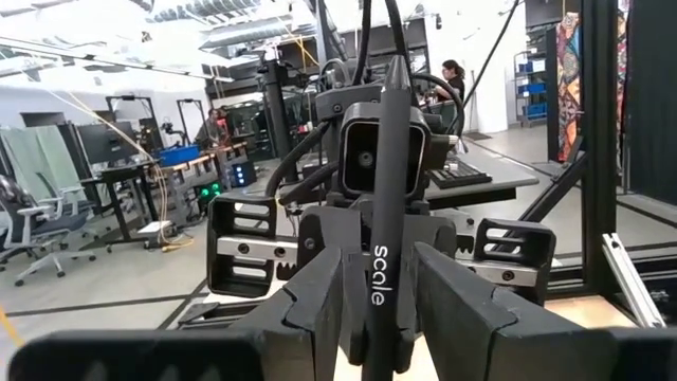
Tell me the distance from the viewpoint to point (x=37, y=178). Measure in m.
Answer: Looks like 4.009 m.
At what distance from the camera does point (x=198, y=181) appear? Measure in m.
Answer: The depth is 4.909 m.
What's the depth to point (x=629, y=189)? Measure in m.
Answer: Somewhere near 3.179 m.
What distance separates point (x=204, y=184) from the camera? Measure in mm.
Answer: Approximately 4966 mm.
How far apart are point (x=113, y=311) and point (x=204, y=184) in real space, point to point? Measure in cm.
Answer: Just about 256.5 cm.
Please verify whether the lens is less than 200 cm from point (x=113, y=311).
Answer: no
